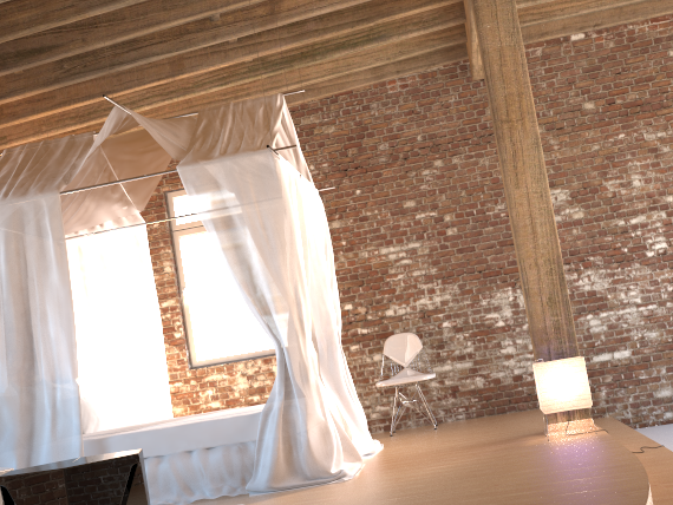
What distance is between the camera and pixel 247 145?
674cm

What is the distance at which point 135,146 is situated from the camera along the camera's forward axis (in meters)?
7.92

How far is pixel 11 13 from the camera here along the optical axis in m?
6.87

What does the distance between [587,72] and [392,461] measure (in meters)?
4.67

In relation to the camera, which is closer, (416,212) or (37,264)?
(37,264)

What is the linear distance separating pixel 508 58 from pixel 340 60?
252 centimetres

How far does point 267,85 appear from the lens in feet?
31.6

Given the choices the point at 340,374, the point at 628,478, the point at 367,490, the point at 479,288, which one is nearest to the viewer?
the point at 628,478

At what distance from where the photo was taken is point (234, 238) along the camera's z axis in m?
6.66

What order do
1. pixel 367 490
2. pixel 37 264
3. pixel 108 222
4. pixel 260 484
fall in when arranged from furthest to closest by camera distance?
pixel 108 222 > pixel 37 264 > pixel 260 484 > pixel 367 490

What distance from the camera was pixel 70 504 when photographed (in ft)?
12.1

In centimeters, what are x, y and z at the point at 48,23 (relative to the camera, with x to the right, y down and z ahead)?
(-190, -151, 683)

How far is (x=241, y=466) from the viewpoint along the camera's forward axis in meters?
6.40

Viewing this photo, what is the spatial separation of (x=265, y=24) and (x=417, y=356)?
11.9 ft

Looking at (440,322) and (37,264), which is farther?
(440,322)

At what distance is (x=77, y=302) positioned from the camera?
28.3 ft

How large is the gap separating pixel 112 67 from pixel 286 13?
1.40 metres

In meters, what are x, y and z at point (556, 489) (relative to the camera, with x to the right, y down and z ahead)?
(0.98, 1.05, 4.63)

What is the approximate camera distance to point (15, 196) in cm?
682

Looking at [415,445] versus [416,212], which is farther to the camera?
[416,212]

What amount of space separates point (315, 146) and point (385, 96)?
2.71 feet

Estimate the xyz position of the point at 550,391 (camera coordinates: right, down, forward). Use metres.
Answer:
(1.38, 0.89, 6.76)

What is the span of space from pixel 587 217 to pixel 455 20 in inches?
90.3
